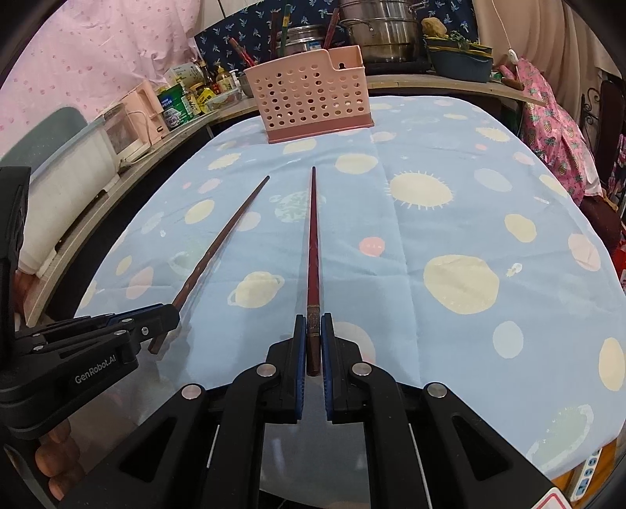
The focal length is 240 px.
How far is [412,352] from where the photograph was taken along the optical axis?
0.121 m

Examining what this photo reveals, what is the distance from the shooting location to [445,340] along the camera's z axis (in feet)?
0.392

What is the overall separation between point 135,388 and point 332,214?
22.9cm

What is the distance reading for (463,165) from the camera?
0.224 metres

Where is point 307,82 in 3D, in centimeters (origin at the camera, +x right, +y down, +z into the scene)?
(-1.0, -27.3, 29.3)

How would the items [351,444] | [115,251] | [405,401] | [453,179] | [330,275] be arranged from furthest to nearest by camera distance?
[115,251] → [453,179] → [330,275] → [351,444] → [405,401]

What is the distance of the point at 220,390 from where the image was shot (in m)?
0.067

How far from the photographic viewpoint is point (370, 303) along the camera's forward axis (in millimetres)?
149

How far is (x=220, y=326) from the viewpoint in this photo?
6.36 inches

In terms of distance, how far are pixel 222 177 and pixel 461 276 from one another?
329 millimetres

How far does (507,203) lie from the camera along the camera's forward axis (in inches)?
6.82

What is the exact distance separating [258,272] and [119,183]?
1.668 ft

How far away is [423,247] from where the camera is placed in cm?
16.7

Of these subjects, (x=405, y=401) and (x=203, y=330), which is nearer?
(x=405, y=401)

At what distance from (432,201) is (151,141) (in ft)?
2.925

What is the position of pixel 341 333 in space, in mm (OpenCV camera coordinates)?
(16, 42, 140)

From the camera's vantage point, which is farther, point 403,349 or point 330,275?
point 330,275
